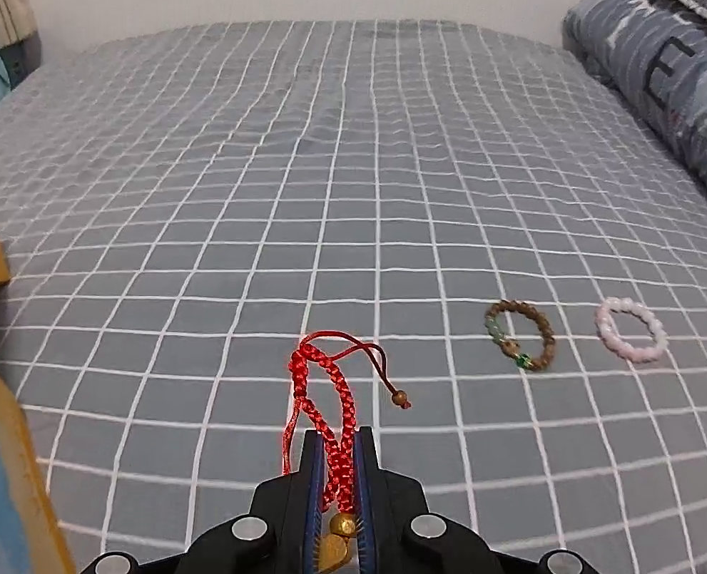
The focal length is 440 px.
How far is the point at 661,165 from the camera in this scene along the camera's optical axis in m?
0.616

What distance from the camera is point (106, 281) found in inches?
13.09

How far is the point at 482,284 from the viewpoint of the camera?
1.131ft

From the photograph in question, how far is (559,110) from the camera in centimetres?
71.2

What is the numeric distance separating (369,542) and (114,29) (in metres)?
1.286

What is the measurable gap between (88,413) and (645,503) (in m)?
0.358

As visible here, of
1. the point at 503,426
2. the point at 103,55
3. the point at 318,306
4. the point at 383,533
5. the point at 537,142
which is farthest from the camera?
the point at 103,55

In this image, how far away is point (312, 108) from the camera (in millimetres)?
637

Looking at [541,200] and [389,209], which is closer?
[389,209]

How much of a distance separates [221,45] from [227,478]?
916 millimetres

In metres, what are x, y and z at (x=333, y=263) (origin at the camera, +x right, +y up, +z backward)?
(-0.016, 0.019, -0.360)

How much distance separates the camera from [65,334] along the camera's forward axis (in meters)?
0.283

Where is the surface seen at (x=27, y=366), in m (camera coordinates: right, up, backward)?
(-0.242, -0.051, -0.256)

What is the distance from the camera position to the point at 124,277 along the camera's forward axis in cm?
33.7

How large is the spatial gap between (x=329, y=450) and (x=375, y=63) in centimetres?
82.7

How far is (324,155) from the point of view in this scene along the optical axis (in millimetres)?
519

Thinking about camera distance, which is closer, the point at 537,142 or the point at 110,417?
the point at 110,417

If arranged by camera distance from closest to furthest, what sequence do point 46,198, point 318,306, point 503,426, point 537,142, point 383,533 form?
point 383,533 < point 503,426 < point 318,306 < point 46,198 < point 537,142

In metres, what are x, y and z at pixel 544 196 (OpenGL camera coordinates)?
(0.226, 0.112, -0.480)

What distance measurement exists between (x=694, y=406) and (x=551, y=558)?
0.307 meters

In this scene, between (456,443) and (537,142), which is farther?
(537,142)

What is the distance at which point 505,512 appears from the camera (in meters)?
0.205

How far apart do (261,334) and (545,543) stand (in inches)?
8.80
